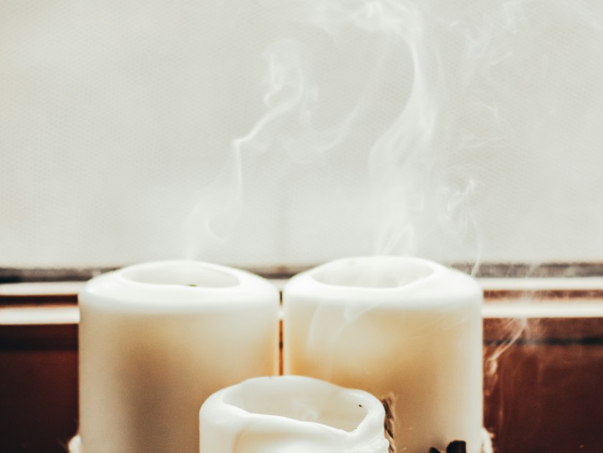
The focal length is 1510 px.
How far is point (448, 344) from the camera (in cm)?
53.2
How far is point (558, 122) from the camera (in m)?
0.610
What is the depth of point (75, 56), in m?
0.607
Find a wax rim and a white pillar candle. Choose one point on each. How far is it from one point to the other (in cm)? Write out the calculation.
Wax rim: at (293, 422), depth ≈ 49.2 cm
White pillar candle: at (158, 436), depth ≈ 52.5 cm
Offset in the image plane ≈ 4.9 cm
Depth offset = 52.5 - 49.2 = 3.3 cm
Straight-line distance = √(offset in the image plane² + depth offset²) = √(4.9² + 3.3²) = 5.9 cm
